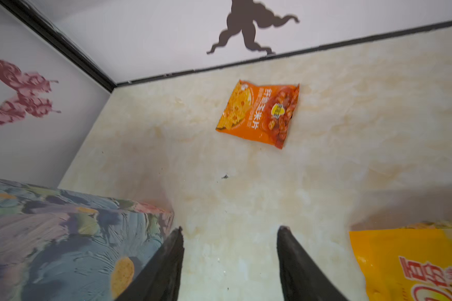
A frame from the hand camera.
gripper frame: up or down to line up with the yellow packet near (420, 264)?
down
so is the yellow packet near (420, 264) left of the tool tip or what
No
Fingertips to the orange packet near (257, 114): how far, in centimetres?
28.6
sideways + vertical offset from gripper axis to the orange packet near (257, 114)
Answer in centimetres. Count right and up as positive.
(6.3, -3.4)
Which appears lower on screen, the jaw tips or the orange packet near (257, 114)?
The jaw tips
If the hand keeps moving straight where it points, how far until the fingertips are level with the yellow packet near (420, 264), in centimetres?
3.1
